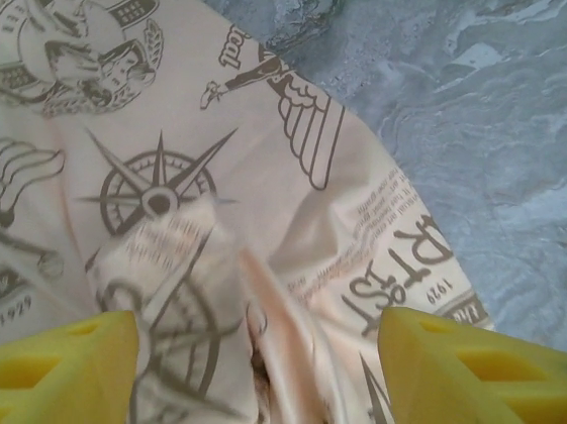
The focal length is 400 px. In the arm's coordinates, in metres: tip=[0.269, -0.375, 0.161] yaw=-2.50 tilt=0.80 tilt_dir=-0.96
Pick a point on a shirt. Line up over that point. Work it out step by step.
Shirt: pixel (156, 192)
Spot straight below the gripper: (251, 329)
Offset right in the picture ≈ -0.056 m
Offset up in the picture ≈ 0.078 m
Picture right, in the arm's axes = (cos(yaw), sin(yaw)) = (cos(-2.50), sin(-2.50)) = (-0.801, -0.598)
Picture up, in the arm's axes = (-sin(yaw), cos(yaw)) = (0.598, -0.801)
Move = offset right × picture right + offset up × picture up = -0.056 × (-0.801, -0.598) + 0.078 × (0.598, -0.801) = (0.091, -0.029) m
Goal = tip + move = (0.269, -0.375) + (0.091, -0.029) = (0.360, -0.404) m
Distance to move = √(0.091² + (-0.029)²) = 0.096 m
Already lined up (within 0.02 m)? 0.096 ≥ 0.02, so no
